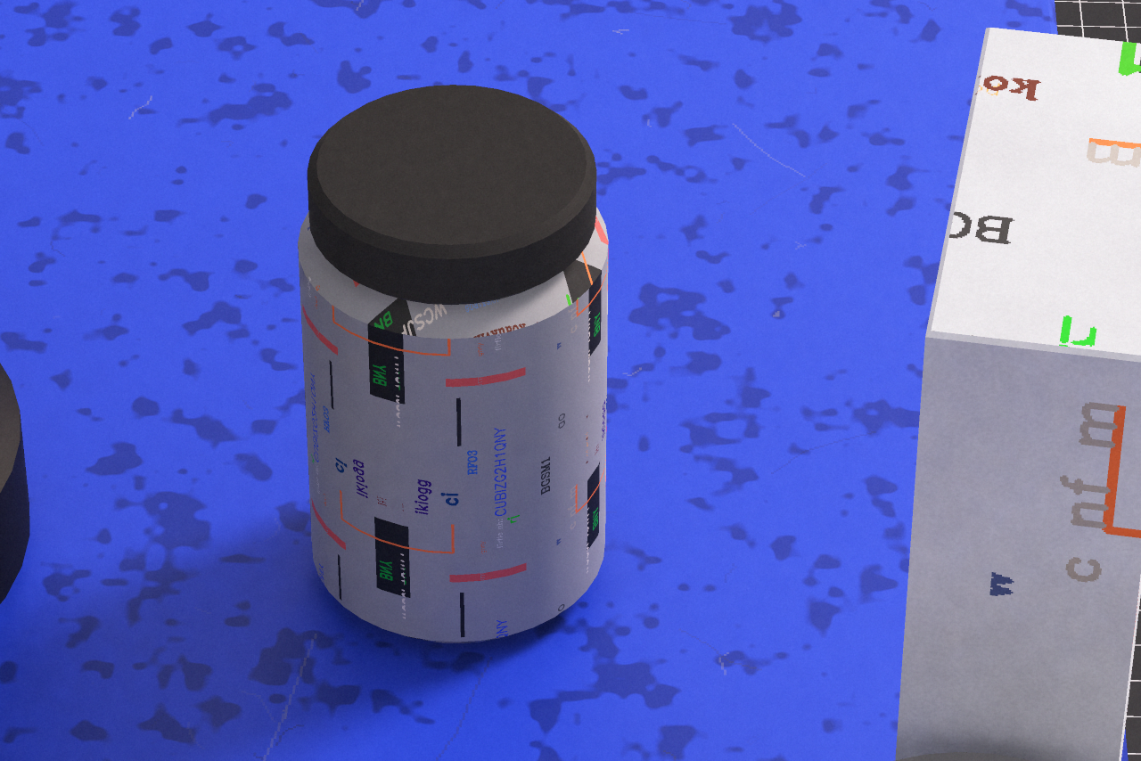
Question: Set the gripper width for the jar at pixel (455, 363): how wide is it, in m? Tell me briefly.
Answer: roughly 0.062 metres

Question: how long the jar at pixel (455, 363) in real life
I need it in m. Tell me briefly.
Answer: 0.118 metres or so.

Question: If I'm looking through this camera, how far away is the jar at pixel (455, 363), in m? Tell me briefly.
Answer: I'd say 0.851 metres.

